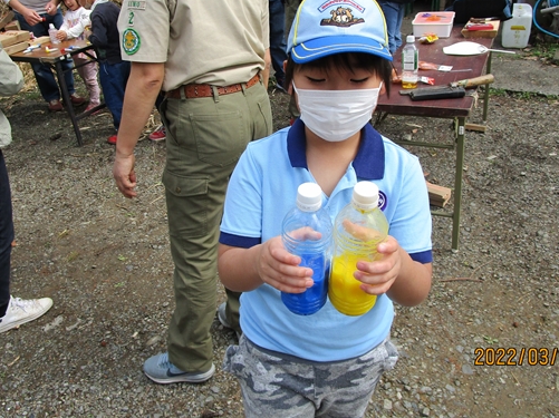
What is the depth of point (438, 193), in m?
3.633
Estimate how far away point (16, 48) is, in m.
5.395
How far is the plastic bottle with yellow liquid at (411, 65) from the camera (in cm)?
341.6
